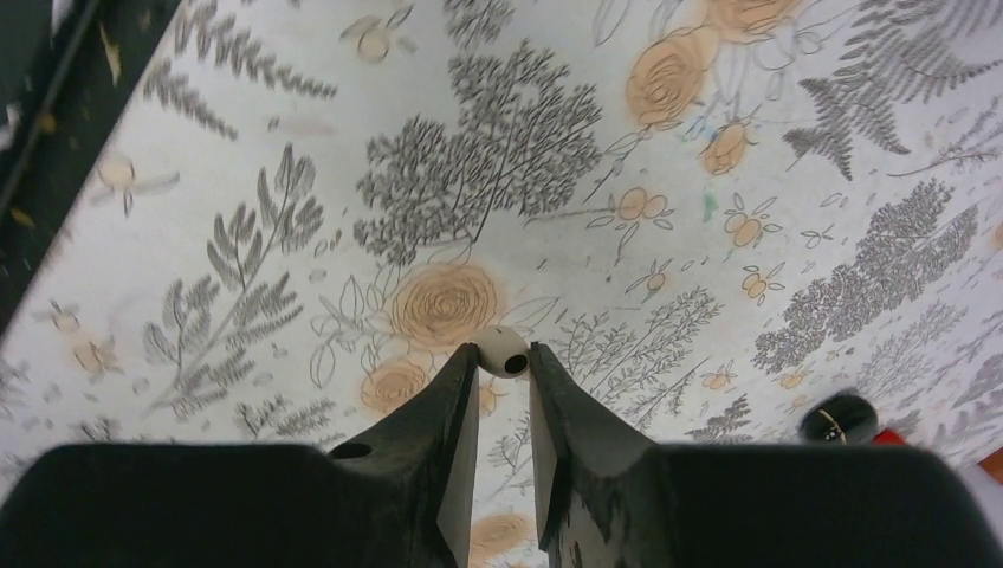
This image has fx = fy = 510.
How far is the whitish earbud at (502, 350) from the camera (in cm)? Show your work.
Actual size ≈ 1.8 cm
Edge pixels: (490, 325), (515, 377)
Size in the image = √((515 - 490)² + (377 - 325)²) = 58 px
Depth = focal length · actual size / size in the image = 510 · 1.8 / 58 = 15.8 cm
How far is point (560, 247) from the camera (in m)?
0.187
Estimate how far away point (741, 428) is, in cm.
30.9
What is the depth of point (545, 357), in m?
0.125
